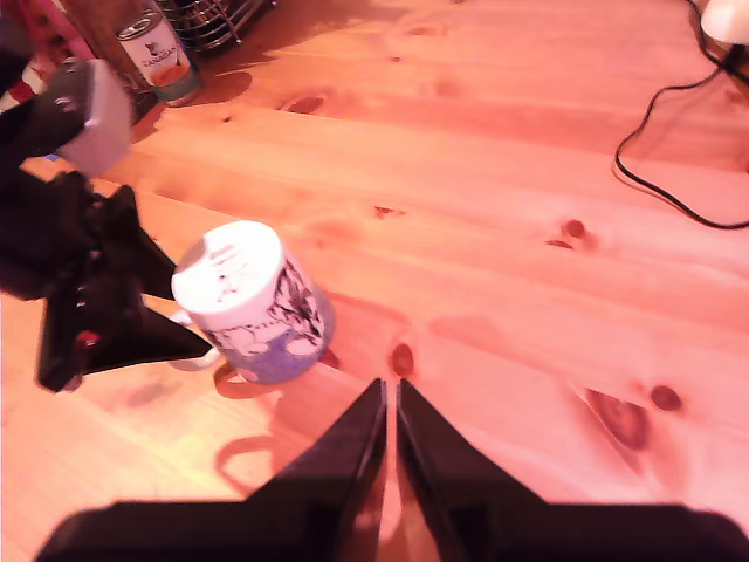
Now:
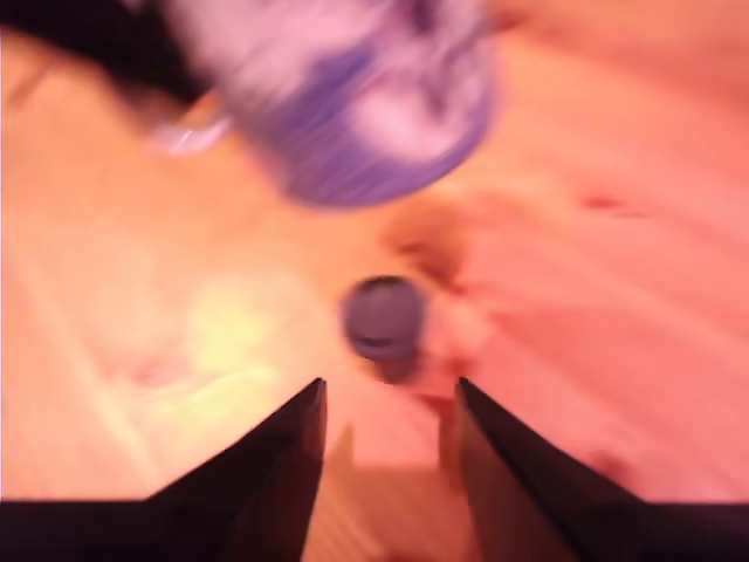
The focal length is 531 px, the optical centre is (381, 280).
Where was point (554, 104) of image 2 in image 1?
[356, 153]
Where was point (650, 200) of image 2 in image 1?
[418, 200]
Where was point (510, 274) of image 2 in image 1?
[347, 268]
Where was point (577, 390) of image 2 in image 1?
[392, 319]
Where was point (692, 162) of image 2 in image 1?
[439, 170]
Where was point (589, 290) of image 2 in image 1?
[391, 263]
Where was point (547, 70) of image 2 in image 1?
[349, 130]
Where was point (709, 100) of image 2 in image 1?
[446, 126]
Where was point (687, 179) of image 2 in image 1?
[437, 181]
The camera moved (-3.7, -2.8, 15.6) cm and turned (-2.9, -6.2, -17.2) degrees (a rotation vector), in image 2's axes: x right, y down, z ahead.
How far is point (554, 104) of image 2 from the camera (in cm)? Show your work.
Match in image 1: (356, 153)
Lens distortion: small
With the camera's turn undone = (356, 153) rotated by (2.9, 6.2, 17.2) degrees = (456, 131)
Parallax in x = 456 - 554 = -98 px
Pixels from centre = 456 - 381 = 75 px
Depth = (focal length * move right - pixels from centre * move ahead) / parallax = (531 * (-3.7) - 75 * 15.6) / (-98) = (-1964.7 - 1170) / (-98) = -3134.7 / (-98) = 32.0 cm
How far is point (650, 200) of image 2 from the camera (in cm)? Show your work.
Match in image 1: (418, 200)
Lens distortion: small
With the camera's turn undone = (418, 200) rotated by (2.9, 6.2, 17.2) degrees = (503, 195)
Parallax in x = 503 - 650 = -147 px
Pixels from centre = 503 - 381 = 122 px
Depth = (focal length * move right - pixels from centre * move ahead) / parallax = (531 * (-3.7) - 122 * 15.6) / (-147) = (-1964.7 - 1903.2) / (-147) = -3867.9 / (-147) = 26.3 cm
